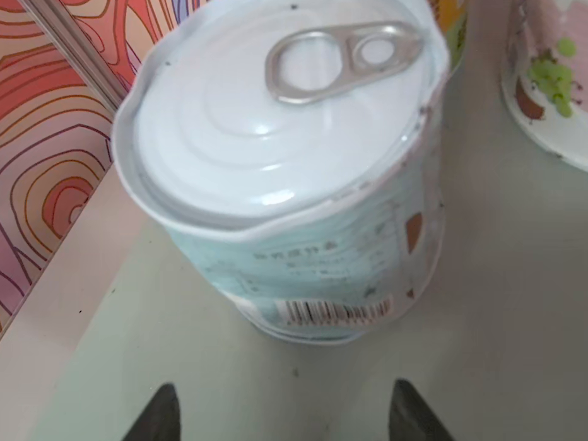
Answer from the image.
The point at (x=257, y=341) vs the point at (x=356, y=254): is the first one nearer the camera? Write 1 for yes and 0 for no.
0
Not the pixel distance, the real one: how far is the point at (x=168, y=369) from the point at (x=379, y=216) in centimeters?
Approx. 8.8 cm.
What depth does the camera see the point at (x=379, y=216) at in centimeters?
Approx. 8.2 cm.
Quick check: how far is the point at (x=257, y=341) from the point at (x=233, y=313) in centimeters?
Approx. 1.2 cm.
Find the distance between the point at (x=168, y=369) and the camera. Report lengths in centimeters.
Approx. 13.5 cm.
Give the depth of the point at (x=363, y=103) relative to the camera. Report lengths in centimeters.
Approx. 8.2 cm.
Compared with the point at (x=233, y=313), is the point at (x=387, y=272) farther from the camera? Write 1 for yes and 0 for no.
0
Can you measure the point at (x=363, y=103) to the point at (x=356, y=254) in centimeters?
Approx. 2.8 cm.
